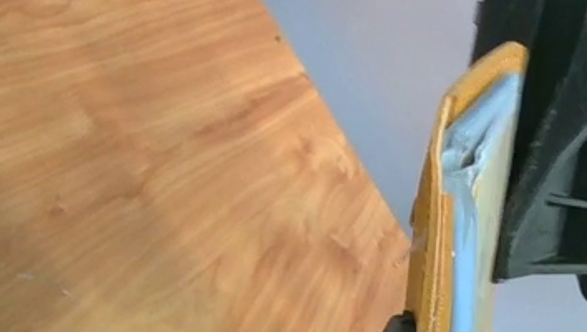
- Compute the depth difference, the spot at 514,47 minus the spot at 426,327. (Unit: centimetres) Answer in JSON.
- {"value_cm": 9.0}
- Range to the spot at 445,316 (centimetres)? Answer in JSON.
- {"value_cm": 9.3}
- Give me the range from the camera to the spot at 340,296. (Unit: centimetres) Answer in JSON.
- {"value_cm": 56.8}
